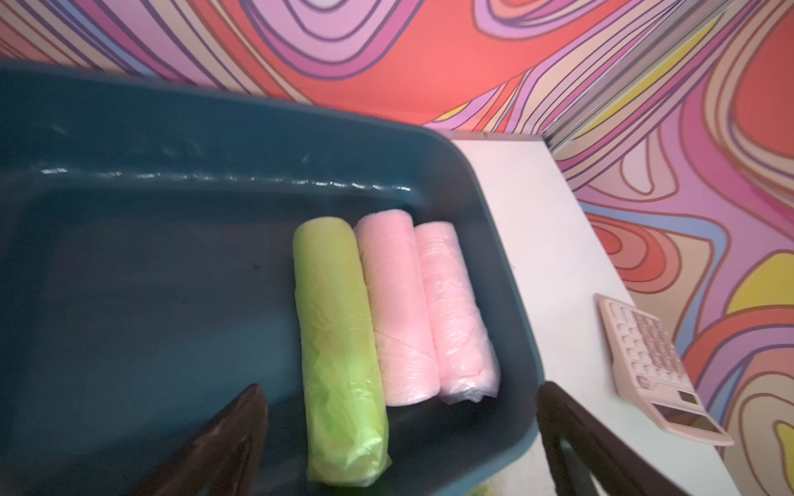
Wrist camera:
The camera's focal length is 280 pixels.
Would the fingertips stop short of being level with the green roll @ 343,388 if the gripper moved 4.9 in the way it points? Nope.
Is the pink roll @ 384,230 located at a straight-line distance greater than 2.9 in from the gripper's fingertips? Yep.
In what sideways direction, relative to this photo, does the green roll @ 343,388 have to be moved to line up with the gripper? Right.
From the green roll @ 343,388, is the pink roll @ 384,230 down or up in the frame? Up.
